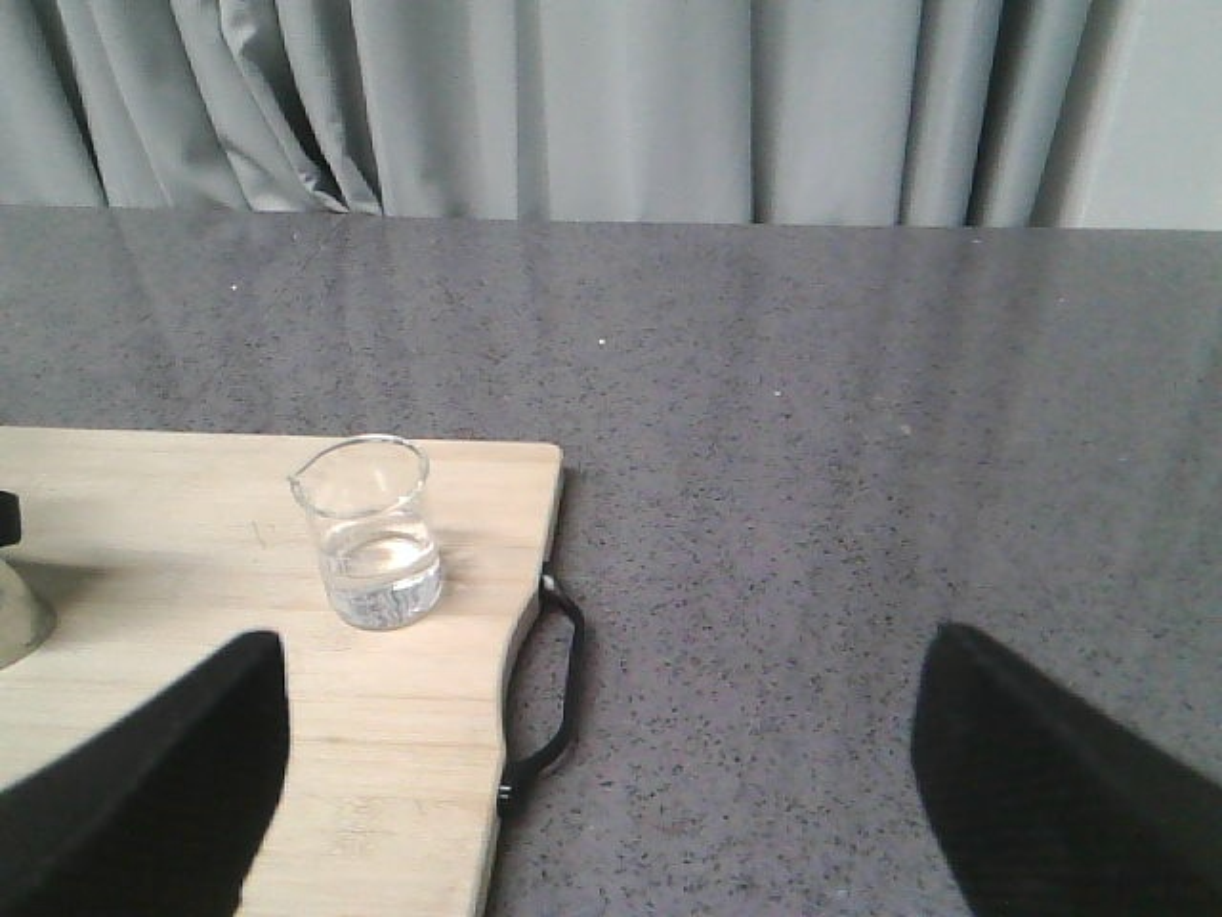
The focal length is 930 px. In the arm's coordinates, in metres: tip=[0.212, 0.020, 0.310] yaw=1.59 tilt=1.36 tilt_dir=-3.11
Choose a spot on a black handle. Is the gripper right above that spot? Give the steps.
Black handle: pixel (520, 774)
Going straight down, the gripper lands: below the picture
Error right in the picture ≈ -0.043 m
Error up in the picture ≈ 0.121 m
Picture right, in the arm's axes = (cos(yaw), sin(yaw)) = (cos(1.59), sin(1.59)) = (-0.019, 1.000)
Picture up, in the arm's axes = (-sin(yaw), cos(yaw)) = (-1.000, -0.019)
Move = error right · picture right + error up · picture up = -0.043 · (-0.019, 1.000) + 0.121 · (-1.000, -0.019) = (-0.120, -0.045) m
Goal = tip + move = (0.212, 0.020) + (-0.120, -0.045) = (0.092, -0.025) m
Distance to move = √((-0.120)² + (-0.045)²) = 0.128 m
Lined up (within 0.02 m)? 0.128 ≥ 0.02, so no
